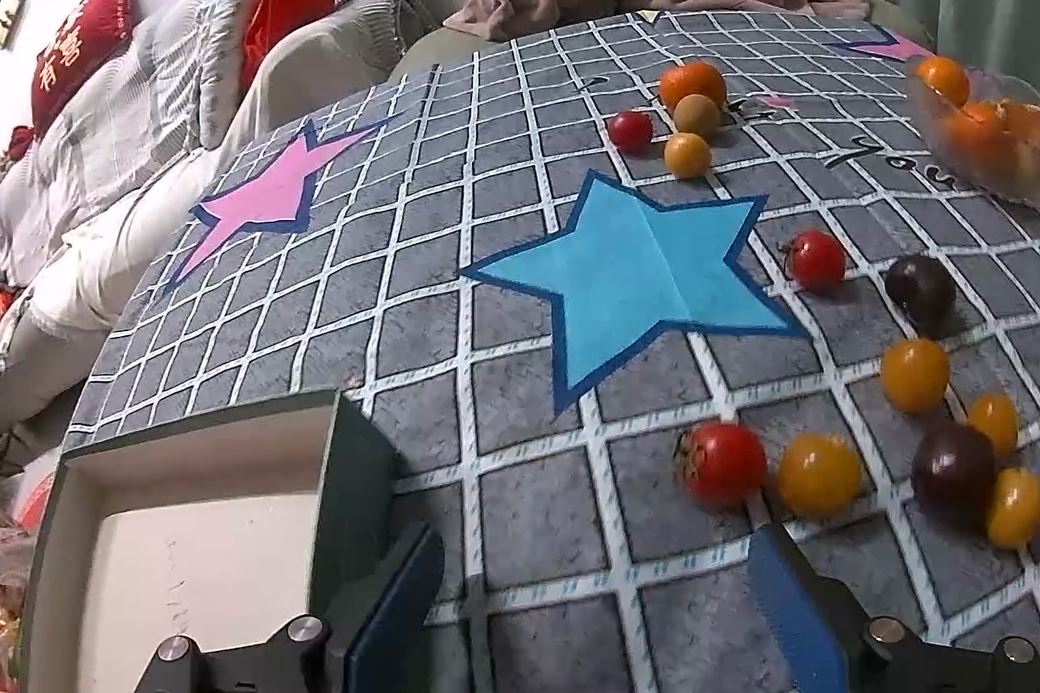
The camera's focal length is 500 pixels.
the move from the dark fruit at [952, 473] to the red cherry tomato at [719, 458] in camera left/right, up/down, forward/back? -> 6.2 centimeters to the left / 0.5 centimeters up / 1.4 centimeters forward
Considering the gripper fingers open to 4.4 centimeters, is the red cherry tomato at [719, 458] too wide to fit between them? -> no
